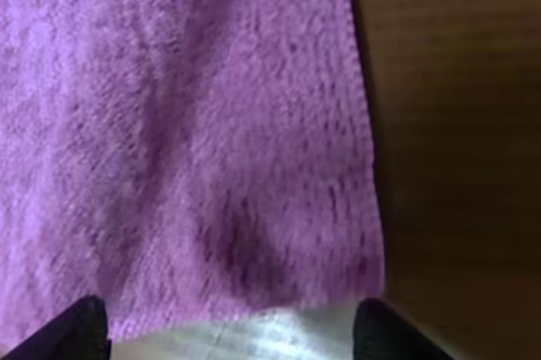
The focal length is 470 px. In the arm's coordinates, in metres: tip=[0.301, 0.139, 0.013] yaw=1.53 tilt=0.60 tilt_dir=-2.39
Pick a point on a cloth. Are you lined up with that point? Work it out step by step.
Cloth: at (67, 128)
Going straight down, the gripper lands at: (268, 302)
Offset right in the image ≈ -0.063 m
Offset up in the image ≈ 0.043 m
Image right, in the arm's axes = (cos(yaw), sin(yaw)) = (cos(1.53), sin(1.53)) = (0.041, 0.999)
Image up, in the arm's axes = (-sin(yaw), cos(yaw)) = (-0.999, 0.041)
Move = offset right * image right + offset up * image up = -0.063 * (0.041, 0.999) + 0.043 * (-0.999, 0.041) = (-0.046, -0.061) m
Goal = tip + move = (0.301, 0.139) + (-0.046, -0.061) = (0.255, 0.078) m
Distance to move = sqrt((-0.046)^2 + (-0.061)^2) = 0.076 m
Lined up (within 0.02 m)? 0.076 >= 0.02, so no
